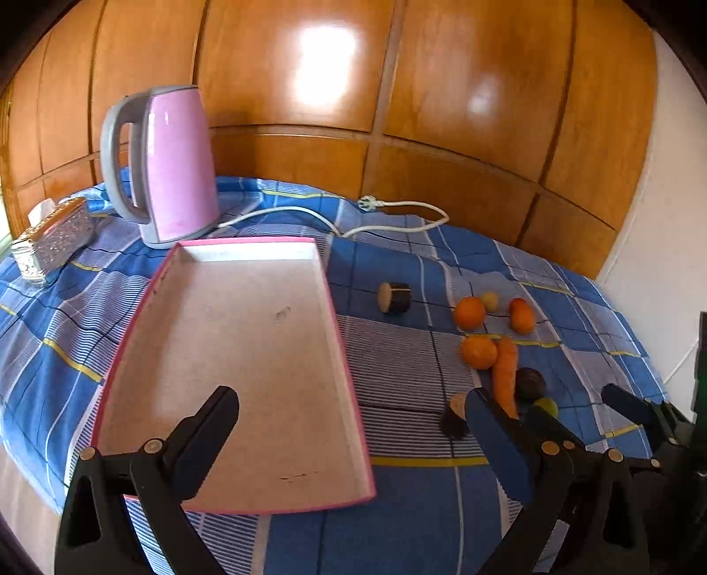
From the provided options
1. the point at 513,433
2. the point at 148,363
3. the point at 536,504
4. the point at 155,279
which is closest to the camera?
the point at 536,504

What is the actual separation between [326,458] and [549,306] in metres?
0.432

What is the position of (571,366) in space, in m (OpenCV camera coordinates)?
(0.296, 0.077, 0.269)

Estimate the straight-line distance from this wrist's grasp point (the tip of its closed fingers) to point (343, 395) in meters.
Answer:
0.067

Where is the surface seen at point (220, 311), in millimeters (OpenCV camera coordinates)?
(-131, 3, 253)

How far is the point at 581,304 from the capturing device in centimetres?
41.2

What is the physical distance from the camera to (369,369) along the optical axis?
0.236m

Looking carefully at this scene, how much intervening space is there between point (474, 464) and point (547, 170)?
1.994ft

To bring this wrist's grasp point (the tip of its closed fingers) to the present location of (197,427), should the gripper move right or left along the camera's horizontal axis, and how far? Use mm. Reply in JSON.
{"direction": "left", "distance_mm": 50}

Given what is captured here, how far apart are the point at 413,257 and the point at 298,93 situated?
373mm

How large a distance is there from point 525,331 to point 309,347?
274mm

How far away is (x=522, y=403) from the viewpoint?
0.222 m

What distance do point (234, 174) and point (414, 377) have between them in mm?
516

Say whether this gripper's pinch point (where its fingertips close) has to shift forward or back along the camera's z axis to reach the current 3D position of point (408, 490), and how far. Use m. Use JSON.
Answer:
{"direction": "forward", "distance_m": 0.024}

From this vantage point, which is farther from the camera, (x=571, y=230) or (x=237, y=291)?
(x=571, y=230)

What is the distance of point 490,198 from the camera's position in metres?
0.497

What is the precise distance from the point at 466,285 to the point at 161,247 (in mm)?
457

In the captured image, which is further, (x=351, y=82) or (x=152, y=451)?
(x=351, y=82)

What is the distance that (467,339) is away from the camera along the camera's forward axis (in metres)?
0.259

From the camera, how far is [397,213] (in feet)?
1.704

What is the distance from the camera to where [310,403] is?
19.7 centimetres

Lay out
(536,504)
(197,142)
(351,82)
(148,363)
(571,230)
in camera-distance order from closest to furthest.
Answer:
(536,504)
(148,363)
(197,142)
(351,82)
(571,230)

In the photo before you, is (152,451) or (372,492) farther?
(372,492)

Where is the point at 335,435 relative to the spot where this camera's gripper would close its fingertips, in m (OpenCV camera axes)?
(-0.011, 0.056, 0.048)

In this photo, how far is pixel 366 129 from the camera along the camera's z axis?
1.408ft

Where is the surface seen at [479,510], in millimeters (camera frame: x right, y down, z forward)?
(94, 148, 142)

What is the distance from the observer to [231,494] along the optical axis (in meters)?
0.131
